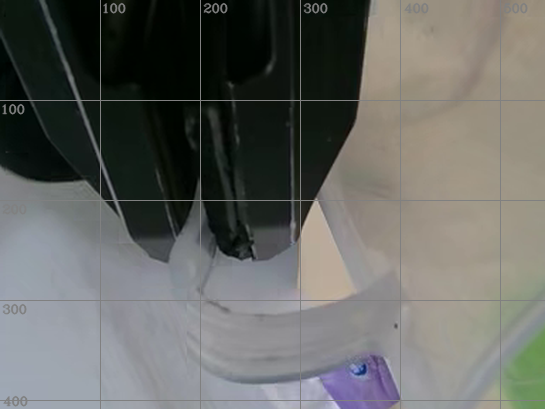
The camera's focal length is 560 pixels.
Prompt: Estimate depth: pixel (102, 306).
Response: 801 mm

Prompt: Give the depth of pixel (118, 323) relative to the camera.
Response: 787 mm

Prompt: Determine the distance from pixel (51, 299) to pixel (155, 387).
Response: 202 mm

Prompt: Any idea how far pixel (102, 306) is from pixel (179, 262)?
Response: 778 mm

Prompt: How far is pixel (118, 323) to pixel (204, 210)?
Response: 764 mm

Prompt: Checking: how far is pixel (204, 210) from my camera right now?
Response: 73 mm

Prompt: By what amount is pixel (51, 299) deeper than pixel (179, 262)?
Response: 720 mm

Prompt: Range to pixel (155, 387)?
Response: 733 mm

